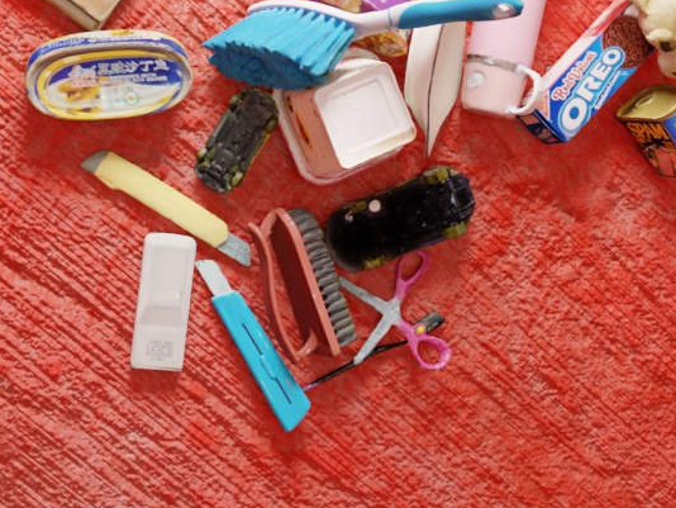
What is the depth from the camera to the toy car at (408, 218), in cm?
112.6
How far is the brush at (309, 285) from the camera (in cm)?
109.1
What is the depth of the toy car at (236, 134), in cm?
108.6
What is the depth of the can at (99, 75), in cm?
104.7
